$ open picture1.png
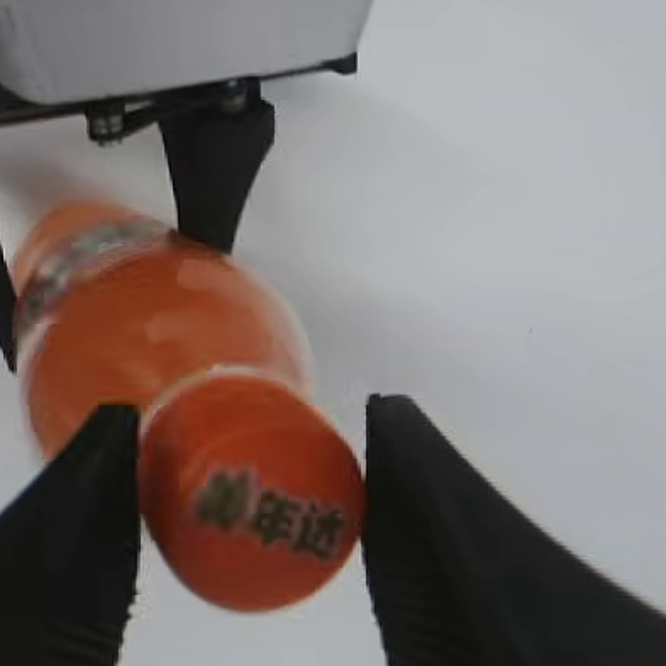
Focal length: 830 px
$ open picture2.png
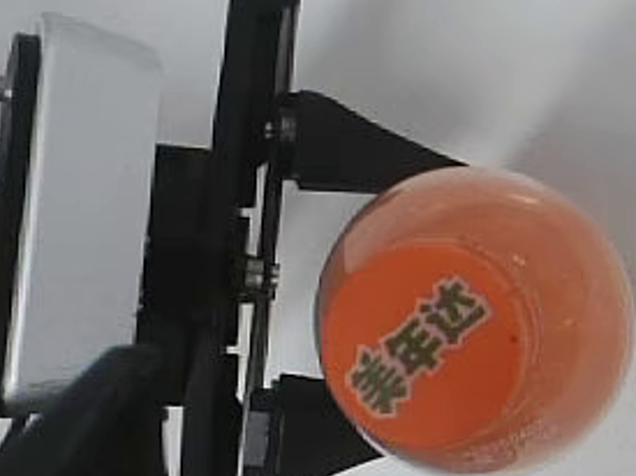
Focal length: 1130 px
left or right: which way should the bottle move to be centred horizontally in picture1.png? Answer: Right
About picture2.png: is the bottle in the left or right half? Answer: Right
